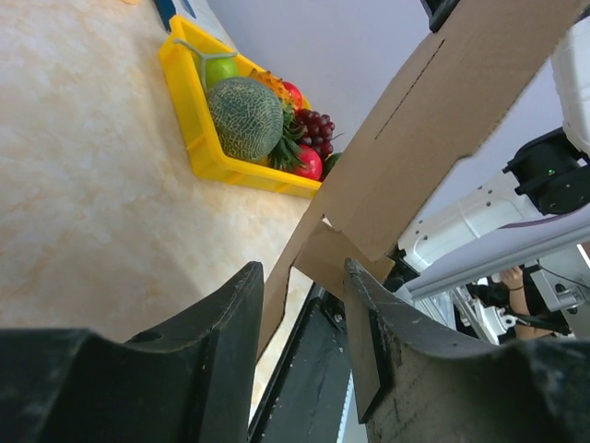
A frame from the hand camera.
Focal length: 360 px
If the image gets a direction arrow showing which way the gripper must move to reach the netted green melon, does it point right or left? Format: JSON -> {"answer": "left"}
To shove the paper box @ (466, 74) toward the middle of the image, which side of it do you press on, left or right? Format: JSON -> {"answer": "right"}
Which side of the frame, left or right, is free of the paper box @ (466, 74)? Format: JSON -> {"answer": "left"}
